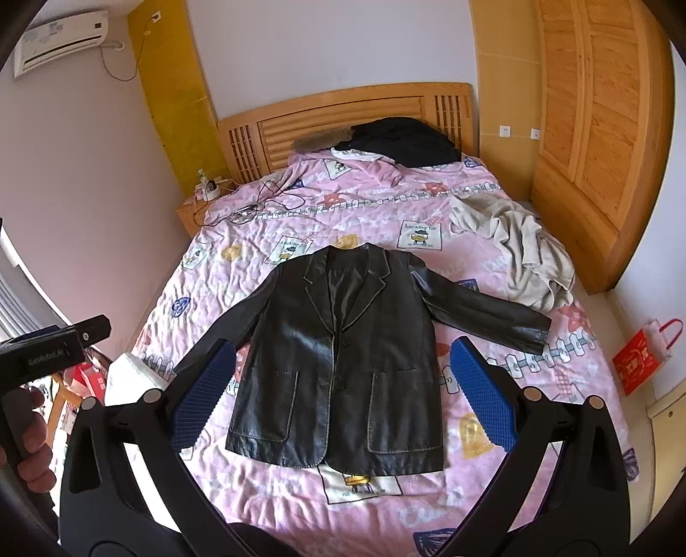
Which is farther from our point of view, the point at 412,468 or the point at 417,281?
the point at 417,281

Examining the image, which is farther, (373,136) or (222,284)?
(373,136)

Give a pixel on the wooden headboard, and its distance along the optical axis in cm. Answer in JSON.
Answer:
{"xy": [343, 111], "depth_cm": 153.6}

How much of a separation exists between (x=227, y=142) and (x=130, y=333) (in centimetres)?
162.3

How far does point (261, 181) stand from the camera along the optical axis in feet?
5.062

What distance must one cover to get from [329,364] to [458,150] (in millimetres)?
1401

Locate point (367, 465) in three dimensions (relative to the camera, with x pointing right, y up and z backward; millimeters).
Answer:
(53, -460, -470)

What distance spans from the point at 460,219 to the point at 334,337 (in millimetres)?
705

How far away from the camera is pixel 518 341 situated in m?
0.605

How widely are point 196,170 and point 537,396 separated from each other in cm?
243.6

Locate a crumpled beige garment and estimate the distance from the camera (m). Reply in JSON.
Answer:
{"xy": [523, 257], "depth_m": 0.791}

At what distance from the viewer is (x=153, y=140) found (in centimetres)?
161.4

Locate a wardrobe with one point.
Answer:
[600, 128]

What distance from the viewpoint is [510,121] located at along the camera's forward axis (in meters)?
1.386

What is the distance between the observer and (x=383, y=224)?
113.8cm

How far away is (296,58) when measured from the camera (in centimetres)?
135.2

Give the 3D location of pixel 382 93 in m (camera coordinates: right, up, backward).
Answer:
(0.243, 1.099, -1.429)

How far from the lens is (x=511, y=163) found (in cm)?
159.3

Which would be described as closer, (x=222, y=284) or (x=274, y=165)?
(x=222, y=284)

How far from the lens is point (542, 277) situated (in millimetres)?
699
